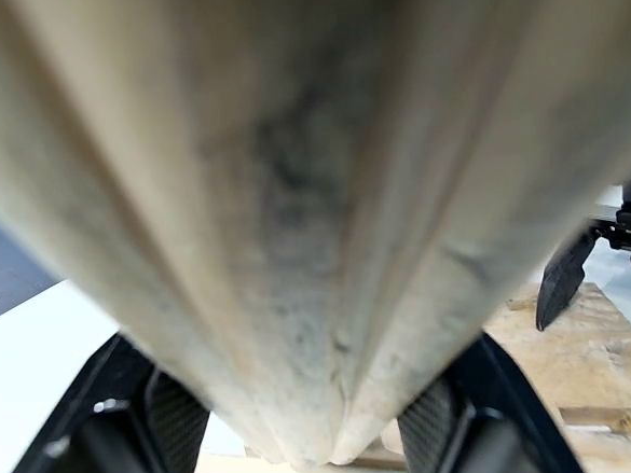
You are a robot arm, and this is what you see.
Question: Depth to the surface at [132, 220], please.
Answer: 4.1 cm, roughly.

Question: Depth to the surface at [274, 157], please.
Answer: 3.7 cm, roughly.

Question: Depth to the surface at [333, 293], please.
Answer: 4.7 cm, roughly.

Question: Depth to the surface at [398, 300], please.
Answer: 4.9 cm, roughly.

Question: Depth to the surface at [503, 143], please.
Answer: 3.6 cm, roughly.

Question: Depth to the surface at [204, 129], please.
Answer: 3.6 cm, roughly.

